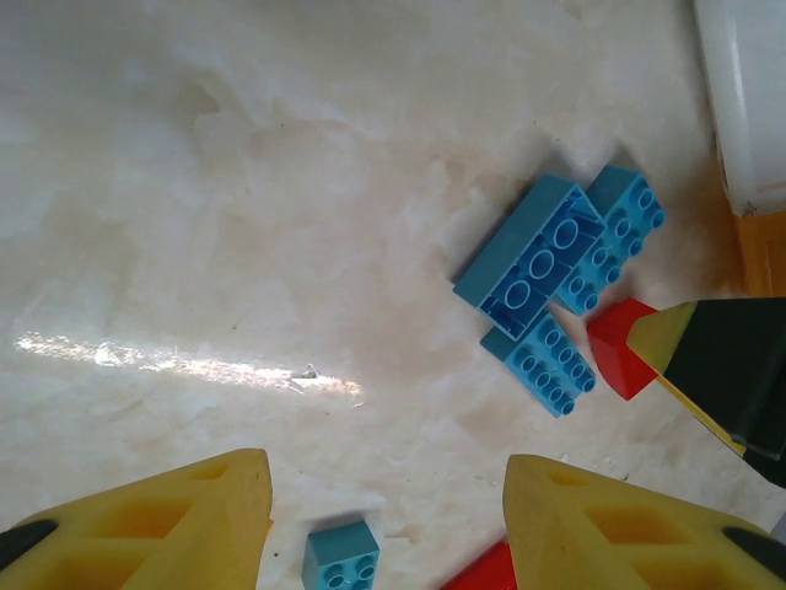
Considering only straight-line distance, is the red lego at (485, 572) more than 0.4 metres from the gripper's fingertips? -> Nope.
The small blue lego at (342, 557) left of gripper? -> Yep.
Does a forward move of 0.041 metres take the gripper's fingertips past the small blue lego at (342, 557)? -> Nope.
